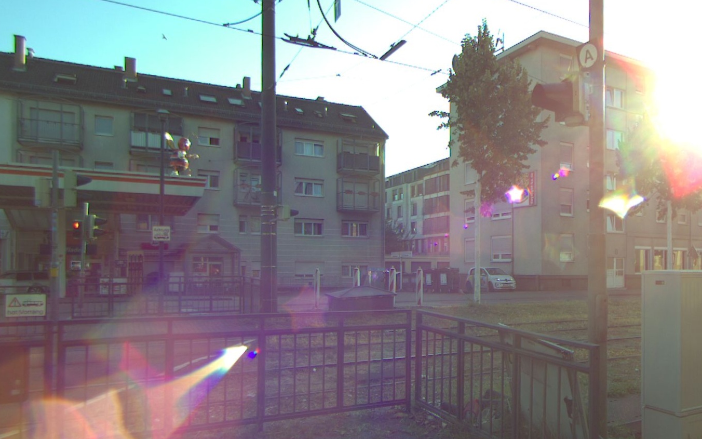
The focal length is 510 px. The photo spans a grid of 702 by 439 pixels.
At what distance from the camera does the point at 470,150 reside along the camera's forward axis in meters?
14.0

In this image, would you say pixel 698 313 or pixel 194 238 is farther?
pixel 194 238

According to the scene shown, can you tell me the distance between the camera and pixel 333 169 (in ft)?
133

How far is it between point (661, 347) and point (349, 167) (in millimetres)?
36778

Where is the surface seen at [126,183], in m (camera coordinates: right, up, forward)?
(-9.31, 1.38, 22.60)

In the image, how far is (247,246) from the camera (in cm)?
3783

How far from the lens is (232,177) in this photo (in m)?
37.8

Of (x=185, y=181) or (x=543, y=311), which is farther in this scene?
(x=185, y=181)

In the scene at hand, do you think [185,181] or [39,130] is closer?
[185,181]

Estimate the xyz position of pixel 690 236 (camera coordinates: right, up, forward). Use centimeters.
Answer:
(2531, -114, 3589)

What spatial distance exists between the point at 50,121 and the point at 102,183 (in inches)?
599

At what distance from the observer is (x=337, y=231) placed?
40388 mm

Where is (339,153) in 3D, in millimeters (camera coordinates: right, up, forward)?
(-749, 4789, 39712)

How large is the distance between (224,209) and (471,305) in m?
26.2

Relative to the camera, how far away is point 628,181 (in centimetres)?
2017

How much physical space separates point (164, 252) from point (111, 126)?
8395 millimetres

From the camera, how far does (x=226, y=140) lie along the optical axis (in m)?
37.9

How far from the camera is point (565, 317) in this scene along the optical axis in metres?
13.0

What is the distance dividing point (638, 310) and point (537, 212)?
27.6 m

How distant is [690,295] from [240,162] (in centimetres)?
3632

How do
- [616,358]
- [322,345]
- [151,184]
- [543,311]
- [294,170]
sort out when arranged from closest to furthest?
[616,358]
[322,345]
[543,311]
[151,184]
[294,170]

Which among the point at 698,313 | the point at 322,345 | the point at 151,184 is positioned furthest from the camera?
the point at 151,184

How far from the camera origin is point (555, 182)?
30399 mm
